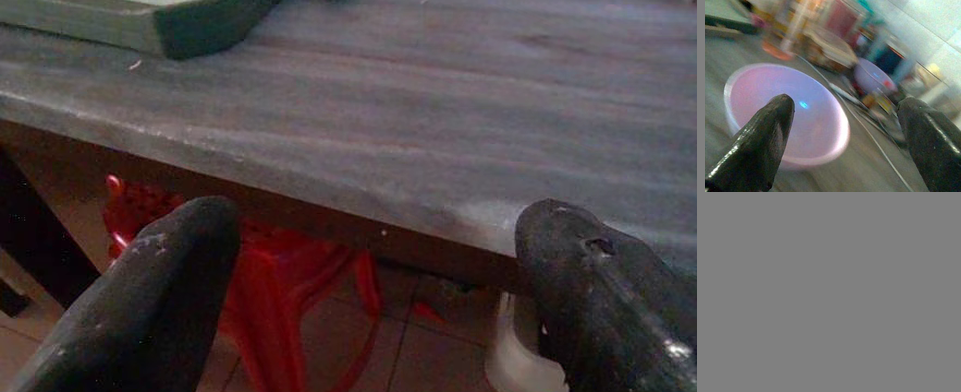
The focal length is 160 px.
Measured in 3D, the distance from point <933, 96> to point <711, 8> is 0.58 m.
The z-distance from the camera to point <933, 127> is 0.07 m.
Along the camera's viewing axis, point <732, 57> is 0.27 m out.
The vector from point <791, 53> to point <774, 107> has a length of 0.31 m.
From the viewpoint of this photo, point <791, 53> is 0.36 m away.
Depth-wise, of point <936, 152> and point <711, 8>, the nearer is point <936, 152>.
